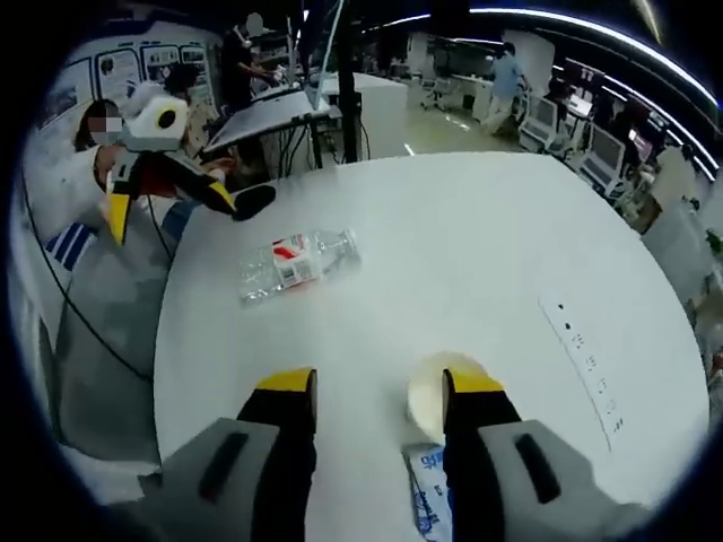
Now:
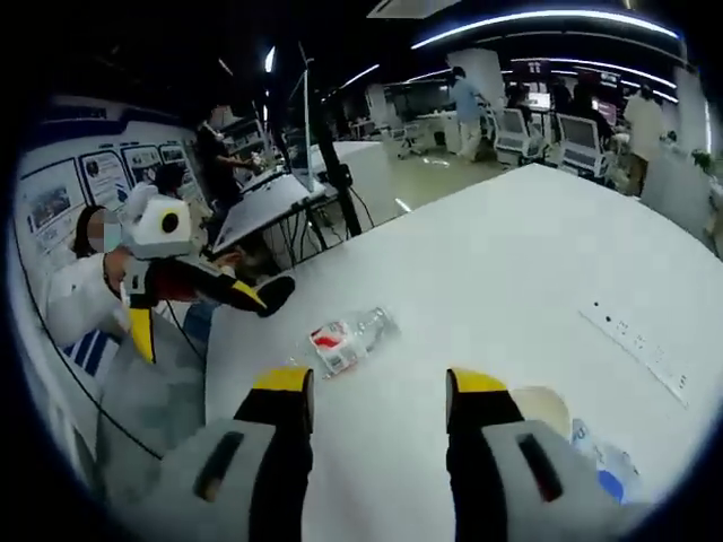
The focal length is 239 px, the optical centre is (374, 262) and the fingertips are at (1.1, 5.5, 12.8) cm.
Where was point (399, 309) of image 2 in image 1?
[366, 242]
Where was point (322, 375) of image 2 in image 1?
[272, 286]
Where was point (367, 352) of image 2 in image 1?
[322, 274]
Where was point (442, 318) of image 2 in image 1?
[404, 262]
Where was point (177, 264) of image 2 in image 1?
[164, 159]
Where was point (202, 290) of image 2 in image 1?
[182, 187]
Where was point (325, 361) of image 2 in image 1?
[279, 272]
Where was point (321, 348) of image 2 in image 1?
[278, 258]
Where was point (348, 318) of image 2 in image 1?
[311, 235]
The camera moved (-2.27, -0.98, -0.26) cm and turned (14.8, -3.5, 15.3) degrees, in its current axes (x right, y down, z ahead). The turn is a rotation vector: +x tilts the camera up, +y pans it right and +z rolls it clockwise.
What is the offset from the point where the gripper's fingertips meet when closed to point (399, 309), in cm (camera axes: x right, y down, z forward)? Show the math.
In image 1: (366, 242)
Lens distortion: too large to triangulate
Estimated depth ~ 35.4 cm
Right of the camera ~ 3.8 cm
Down from the camera ~ 7.1 cm
Offset = (right, down, depth) - fingertips = (3.8, 7.1, 35.4) - (1.1, 5.5, 12.8) = (2.7, 1.6, 22.6) cm
If I closed now, would that point be between the fingertips? no
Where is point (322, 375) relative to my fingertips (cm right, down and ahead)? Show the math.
In image 1: (272, 286)
Lens distortion: small
Corrected for the turn = (272, 286) rotated by (-14.8, 3.5, -15.3) degrees = (301, 376)
Parallax in x = 301 - 322 = -21 px
Pixels from centre = 301 - 374 = -73 px
Depth = (focal length * move right - pixels from centre * move ahead) / parallax = (239 * (-2.27) - (-73) * (-0.26)) / (-21) = (-542.53 - 18.98) / (-21) = -561.51 / (-21) = 26.7 cm
Right of the camera ~ -6.5 cm
Down from the camera ~ 13.9 cm
Offset = (right, down, depth) - fingertips = (-6.5, 13.9, 26.7) - (1.1, 5.5, 12.8) = (-7.6, 8.4, 13.9) cm
If I closed now, would that point be between the fingertips? no
